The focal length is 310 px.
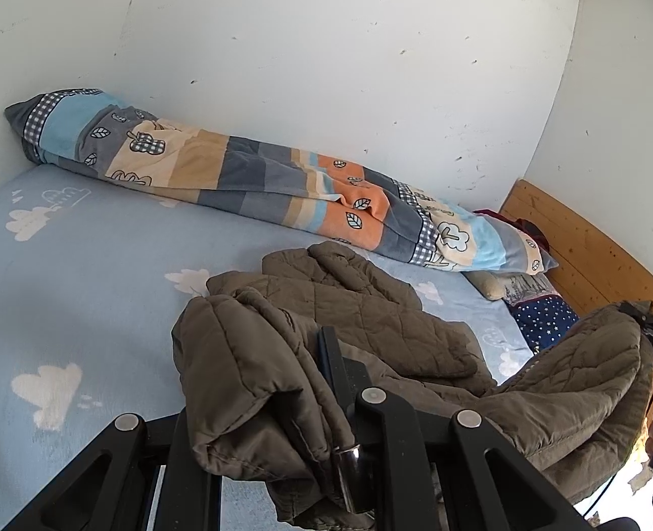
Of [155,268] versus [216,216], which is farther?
[216,216]

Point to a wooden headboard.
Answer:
(587,252)

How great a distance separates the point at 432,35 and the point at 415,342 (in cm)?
116.8

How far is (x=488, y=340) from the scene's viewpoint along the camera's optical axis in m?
0.697

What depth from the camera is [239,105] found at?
1.006m

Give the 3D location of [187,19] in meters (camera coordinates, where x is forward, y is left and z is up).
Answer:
(0.776, 0.477, 0.886)

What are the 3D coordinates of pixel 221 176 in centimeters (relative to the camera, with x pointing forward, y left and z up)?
(69.5, 25.0, 21.3)

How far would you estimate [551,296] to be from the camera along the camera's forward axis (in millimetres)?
885

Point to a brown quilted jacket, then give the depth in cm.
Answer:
(348, 322), 43.8 cm

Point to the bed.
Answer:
(46,303)

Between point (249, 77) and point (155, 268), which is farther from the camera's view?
point (249, 77)

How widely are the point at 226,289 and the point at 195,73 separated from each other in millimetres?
940

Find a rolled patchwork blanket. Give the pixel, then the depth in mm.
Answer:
(248, 180), 718 mm

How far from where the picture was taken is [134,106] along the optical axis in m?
0.908

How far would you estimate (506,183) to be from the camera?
1.366 metres

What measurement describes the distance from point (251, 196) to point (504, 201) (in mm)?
1325

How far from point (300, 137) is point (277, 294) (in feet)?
2.816

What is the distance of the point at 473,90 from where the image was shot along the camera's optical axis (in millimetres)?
1085

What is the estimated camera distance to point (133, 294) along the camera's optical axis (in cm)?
40.4

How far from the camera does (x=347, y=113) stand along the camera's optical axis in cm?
108.9

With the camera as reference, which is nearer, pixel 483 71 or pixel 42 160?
pixel 42 160

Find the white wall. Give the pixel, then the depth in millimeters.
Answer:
(299,18), 856 millimeters
